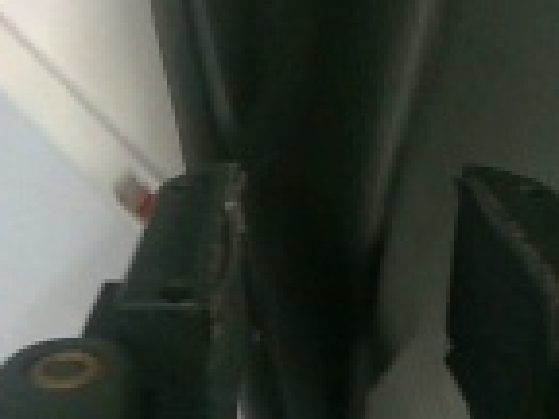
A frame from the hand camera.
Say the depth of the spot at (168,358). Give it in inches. 3.0
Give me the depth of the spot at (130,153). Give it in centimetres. 14.8
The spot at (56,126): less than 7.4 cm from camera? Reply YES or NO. NO.
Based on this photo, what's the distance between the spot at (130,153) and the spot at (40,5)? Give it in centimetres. 3.1
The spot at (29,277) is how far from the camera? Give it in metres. 0.321
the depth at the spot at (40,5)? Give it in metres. 0.151
